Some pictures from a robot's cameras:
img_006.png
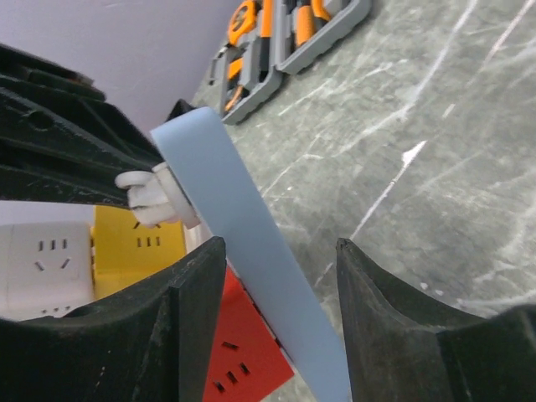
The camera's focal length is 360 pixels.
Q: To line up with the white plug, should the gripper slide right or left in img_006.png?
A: Left.
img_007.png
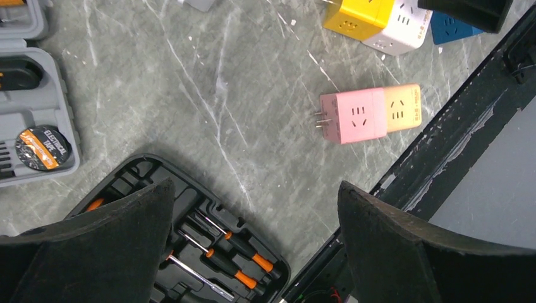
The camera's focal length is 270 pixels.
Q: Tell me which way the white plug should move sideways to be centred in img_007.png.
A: Left.
